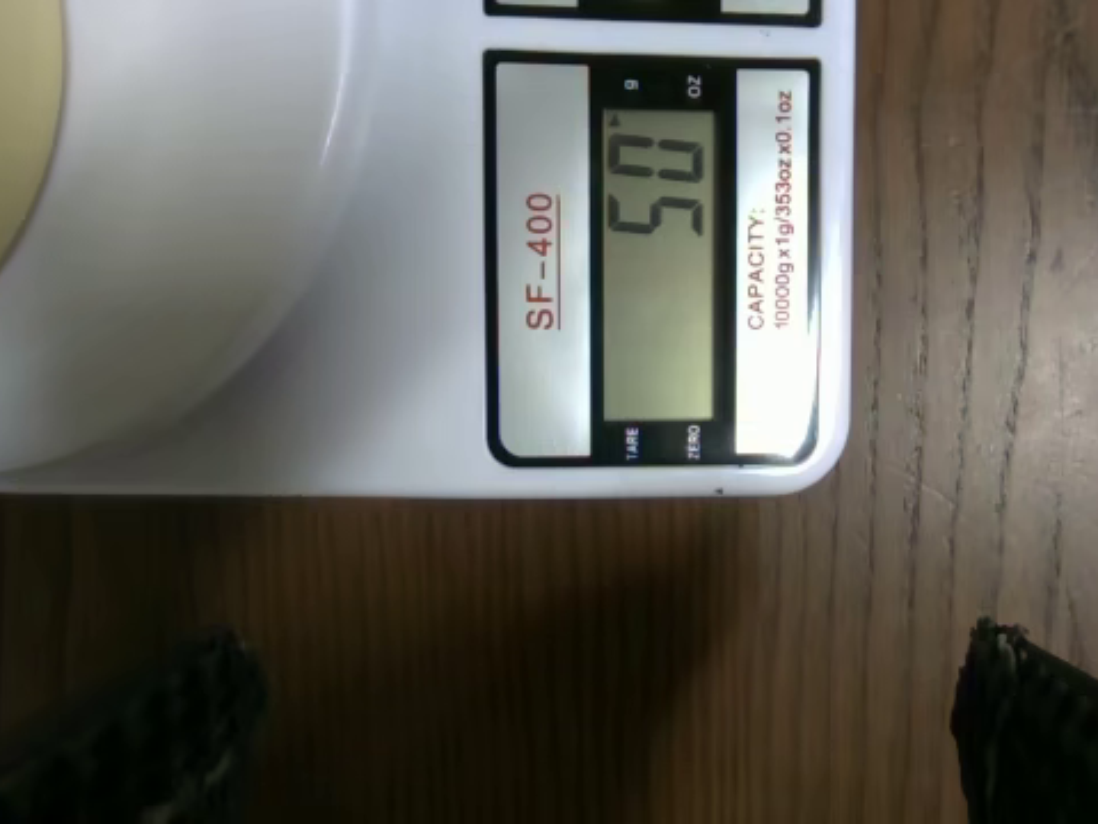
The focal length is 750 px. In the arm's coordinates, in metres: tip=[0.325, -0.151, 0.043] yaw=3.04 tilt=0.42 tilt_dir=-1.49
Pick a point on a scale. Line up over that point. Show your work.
Scale: pixel (502, 296)
Spot straight below the gripper: (632, 572)
Gap right in the image ≈ -0.021 m
Gap up in the image ≈ 0.052 m
Image right, in the arm's axes = (cos(yaw), sin(yaw)) = (cos(3.04), sin(3.04)) = (-0.995, 0.101)
Image up, in the arm's axes = (-sin(yaw), cos(yaw)) = (-0.101, -0.995)
Move = gap right × image right + gap up × image up = -0.021 × (-0.995, 0.101) + 0.052 × (-0.101, -0.995) = (0.016, -0.054) m
New position = tip + move = (0.325, -0.151) + (0.016, -0.054) = (0.341, -0.205) m
Length of the move = √(0.016² + (-0.054)²) = 0.056 m
Lined up before the move (within 0.02 m)? 0.056 ≥ 0.02, so no
